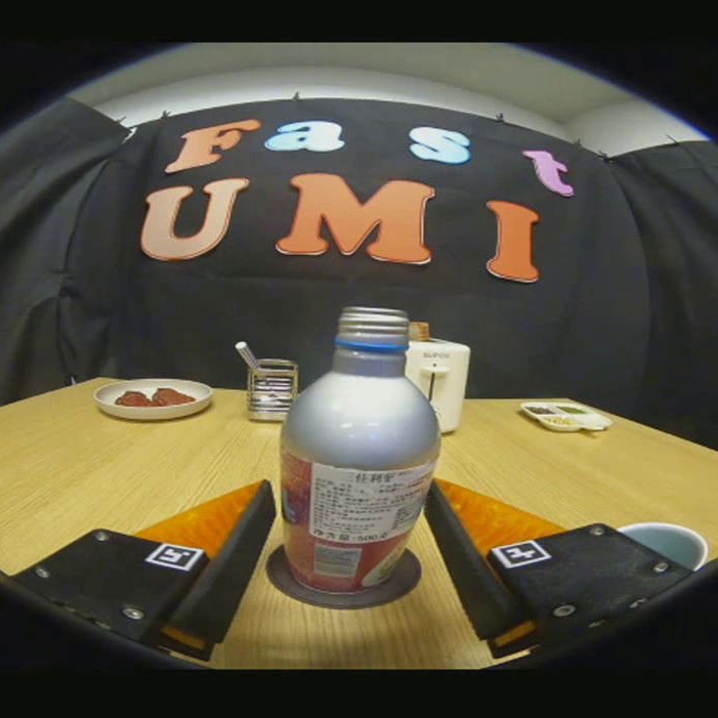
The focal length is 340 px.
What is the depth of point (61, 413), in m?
0.398
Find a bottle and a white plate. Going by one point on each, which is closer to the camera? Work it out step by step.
Bottle: pixel (360, 431), depth ≈ 11.0 cm
White plate: pixel (192, 388), depth ≈ 58.5 cm
Depths: 11.0 < 58.5
Closer: bottle
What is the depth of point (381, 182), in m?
0.723
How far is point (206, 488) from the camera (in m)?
0.286
